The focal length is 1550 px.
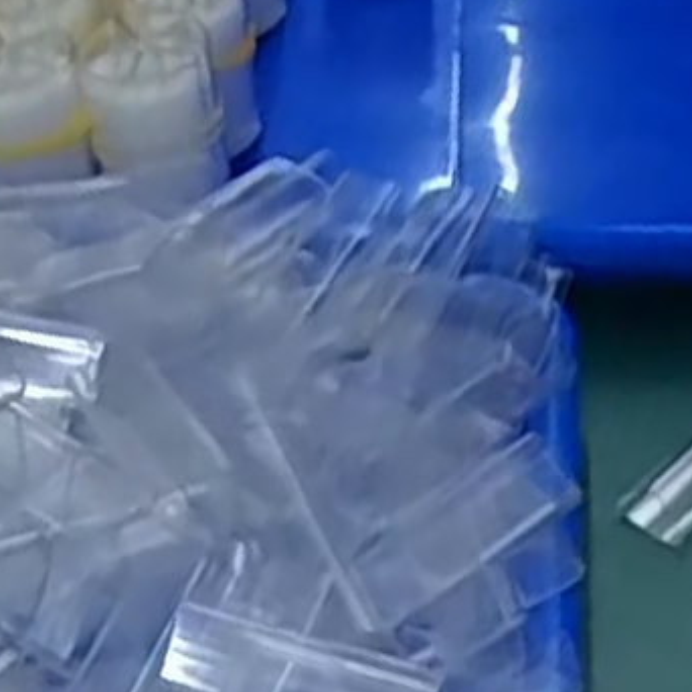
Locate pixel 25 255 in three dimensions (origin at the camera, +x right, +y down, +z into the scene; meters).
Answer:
(-0.077, -0.022, 0.376)

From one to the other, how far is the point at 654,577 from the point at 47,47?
24.2 centimetres

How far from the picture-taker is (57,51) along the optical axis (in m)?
0.477

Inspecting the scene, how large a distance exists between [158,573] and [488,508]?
3.12 inches

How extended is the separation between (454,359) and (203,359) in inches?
2.53

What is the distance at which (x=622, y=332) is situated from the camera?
0.454 metres

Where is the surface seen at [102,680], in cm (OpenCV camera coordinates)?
(-5.5, 7.5, 34.7)

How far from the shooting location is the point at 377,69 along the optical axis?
64.3 cm

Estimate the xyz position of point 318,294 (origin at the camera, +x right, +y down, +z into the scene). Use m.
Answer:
(-0.007, -0.013, 0.397)

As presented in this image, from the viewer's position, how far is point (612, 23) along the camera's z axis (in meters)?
0.628

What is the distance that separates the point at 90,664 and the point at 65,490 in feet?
0.132

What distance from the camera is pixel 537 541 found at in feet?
1.156

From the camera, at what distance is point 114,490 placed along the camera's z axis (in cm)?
33.8

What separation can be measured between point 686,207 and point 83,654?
310 mm

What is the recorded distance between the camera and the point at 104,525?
338 millimetres

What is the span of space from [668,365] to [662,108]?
18.5 centimetres

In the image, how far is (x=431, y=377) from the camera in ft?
1.261

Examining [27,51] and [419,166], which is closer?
[27,51]

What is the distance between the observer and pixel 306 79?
0.639 m
